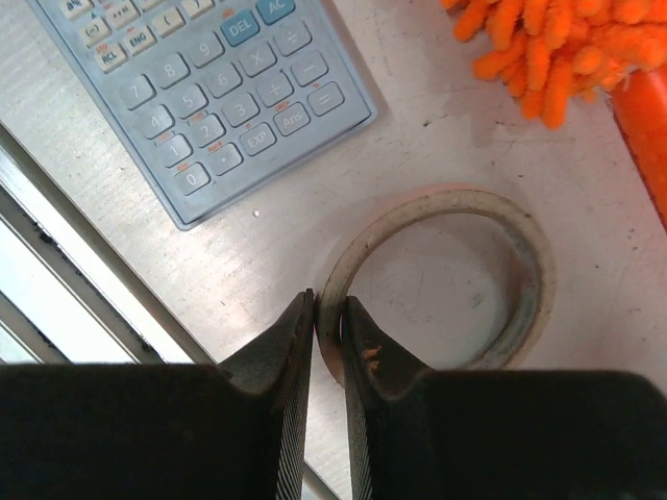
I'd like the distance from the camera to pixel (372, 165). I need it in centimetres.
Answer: 15.6 cm
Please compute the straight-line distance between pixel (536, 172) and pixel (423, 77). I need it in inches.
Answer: 2.3 in
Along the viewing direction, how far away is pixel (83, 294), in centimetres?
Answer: 16.2 cm
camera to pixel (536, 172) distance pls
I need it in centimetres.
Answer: 16.1 cm
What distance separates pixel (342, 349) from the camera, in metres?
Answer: 0.139 m
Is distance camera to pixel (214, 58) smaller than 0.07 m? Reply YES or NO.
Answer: NO
